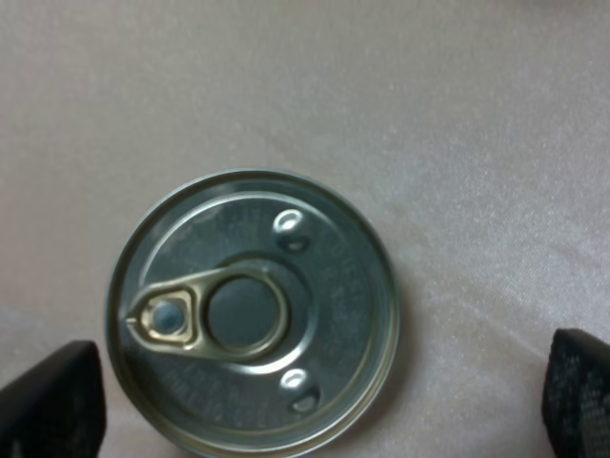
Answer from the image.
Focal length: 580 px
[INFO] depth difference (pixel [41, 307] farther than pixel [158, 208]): 3.2 centimeters
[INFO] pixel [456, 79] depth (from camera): 16.2 centimeters
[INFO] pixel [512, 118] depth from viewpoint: 16.2 centimeters
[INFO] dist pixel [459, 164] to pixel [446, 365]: 5.6 centimeters
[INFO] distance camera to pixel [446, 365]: 16.2 centimeters
